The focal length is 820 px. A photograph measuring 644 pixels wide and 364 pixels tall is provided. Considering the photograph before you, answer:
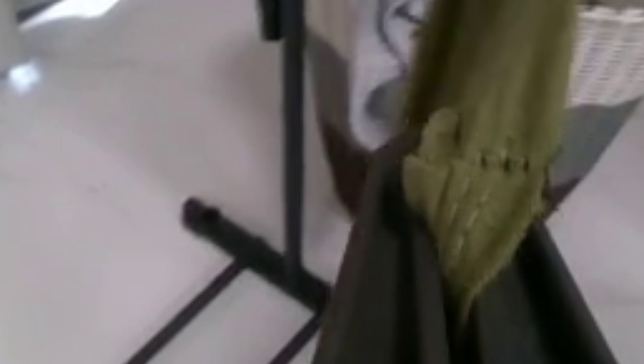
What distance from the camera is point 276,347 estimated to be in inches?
42.32

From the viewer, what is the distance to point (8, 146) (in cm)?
130.2

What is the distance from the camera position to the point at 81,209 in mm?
1222

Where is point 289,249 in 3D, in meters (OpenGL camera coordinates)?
(-0.037, -0.087, -1.055)

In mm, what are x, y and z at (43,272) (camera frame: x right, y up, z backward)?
(-378, -124, -1147)

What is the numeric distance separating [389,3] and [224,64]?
0.694m

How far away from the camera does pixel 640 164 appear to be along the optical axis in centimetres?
130.0

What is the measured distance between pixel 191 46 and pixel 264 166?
1.046 ft

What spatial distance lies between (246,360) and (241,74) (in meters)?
0.556

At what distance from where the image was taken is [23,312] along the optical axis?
3.630 ft

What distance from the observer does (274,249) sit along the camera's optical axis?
114.7 centimetres

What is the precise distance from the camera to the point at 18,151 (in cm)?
129.5

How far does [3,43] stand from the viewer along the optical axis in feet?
4.438

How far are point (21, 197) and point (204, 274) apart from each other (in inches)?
12.28

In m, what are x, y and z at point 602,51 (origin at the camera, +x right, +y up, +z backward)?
(0.308, 0.142, -0.871)

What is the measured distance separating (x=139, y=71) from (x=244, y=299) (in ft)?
1.671

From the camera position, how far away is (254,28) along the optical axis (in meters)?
1.501
